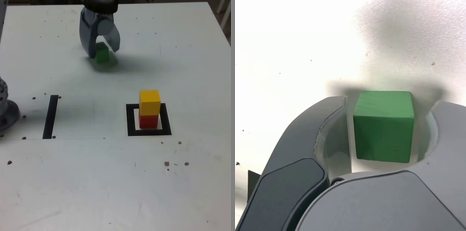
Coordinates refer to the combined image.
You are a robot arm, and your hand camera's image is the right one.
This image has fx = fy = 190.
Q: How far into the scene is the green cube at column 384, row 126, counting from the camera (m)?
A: approx. 0.127 m
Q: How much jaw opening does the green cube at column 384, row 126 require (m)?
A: approx. 0.040 m
